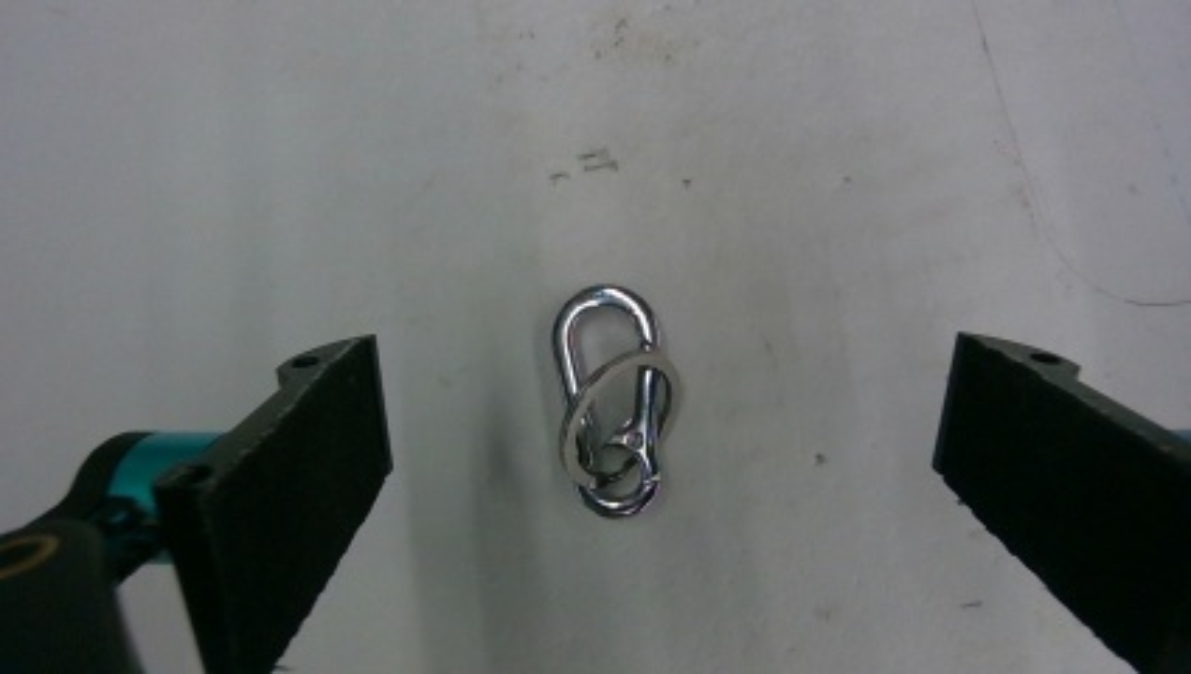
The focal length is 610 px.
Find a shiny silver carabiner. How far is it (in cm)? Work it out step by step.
Location: (633, 439)
Endpoints: (611, 286), (624, 516)
Size in pixels = √((624 − 611)² + (516 − 286)²) = 230 px
True size ≈ 5.0 cm
Distance = focal length × true size / size in pixels = 610 × 5.0 / 230 = 13.3 cm
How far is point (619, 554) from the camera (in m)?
0.130
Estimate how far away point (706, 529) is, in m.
0.131
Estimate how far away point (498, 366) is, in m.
0.134
